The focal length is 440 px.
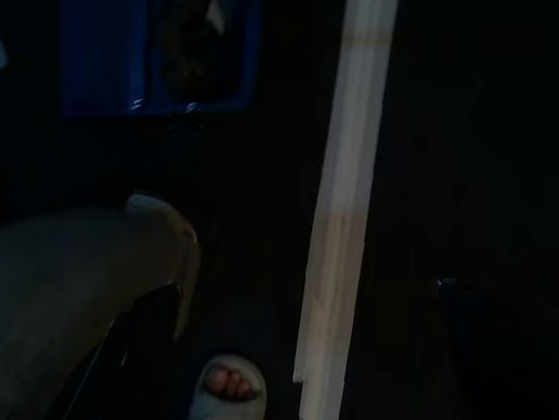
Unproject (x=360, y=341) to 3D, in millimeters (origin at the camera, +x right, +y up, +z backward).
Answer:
(112, -182, -596)

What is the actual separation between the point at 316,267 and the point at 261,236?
85 millimetres

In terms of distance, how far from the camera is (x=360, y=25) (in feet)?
1.90

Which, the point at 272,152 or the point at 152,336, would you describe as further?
the point at 272,152

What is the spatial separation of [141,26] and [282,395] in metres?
0.52

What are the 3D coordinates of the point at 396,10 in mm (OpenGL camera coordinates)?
(155, 266, -584)

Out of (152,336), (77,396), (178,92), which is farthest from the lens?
(178,92)

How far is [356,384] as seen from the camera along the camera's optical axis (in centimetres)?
59.9

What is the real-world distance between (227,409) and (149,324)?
0.54 meters

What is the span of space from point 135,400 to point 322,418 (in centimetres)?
59.5

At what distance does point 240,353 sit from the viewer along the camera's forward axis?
1.893 ft

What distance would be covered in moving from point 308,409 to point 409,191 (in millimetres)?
336

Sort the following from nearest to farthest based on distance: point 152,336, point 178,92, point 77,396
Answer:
point 77,396 → point 152,336 → point 178,92

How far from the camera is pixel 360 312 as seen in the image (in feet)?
1.95

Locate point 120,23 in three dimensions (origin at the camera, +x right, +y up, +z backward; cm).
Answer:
(-19.7, 23.0, -53.4)

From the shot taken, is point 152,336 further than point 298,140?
No

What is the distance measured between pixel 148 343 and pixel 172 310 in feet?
0.06

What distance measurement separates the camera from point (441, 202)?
60.0 centimetres

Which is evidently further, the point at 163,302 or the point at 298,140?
the point at 298,140

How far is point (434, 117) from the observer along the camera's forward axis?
1.955 ft

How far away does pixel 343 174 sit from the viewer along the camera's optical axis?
0.58 meters

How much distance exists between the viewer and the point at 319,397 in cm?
60.1

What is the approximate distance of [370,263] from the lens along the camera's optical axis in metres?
0.59
